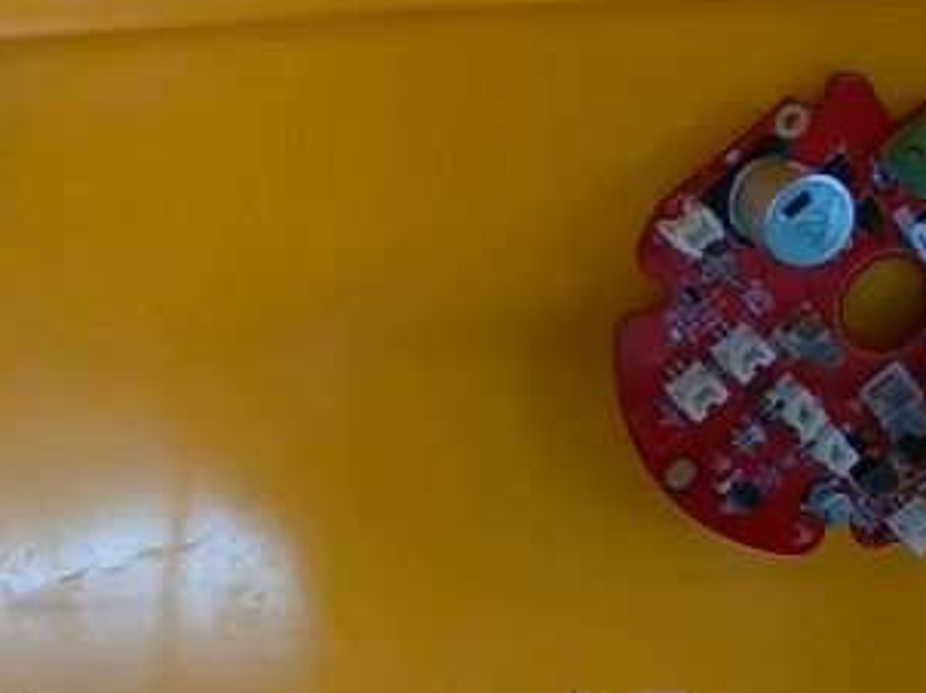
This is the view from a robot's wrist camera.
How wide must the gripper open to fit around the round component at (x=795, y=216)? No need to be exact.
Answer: 20 mm
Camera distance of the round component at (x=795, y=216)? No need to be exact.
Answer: 203 mm
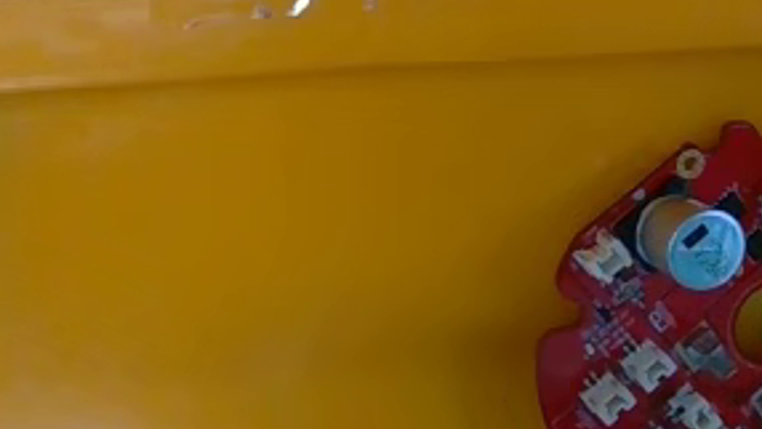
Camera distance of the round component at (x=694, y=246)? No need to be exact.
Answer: 199 mm
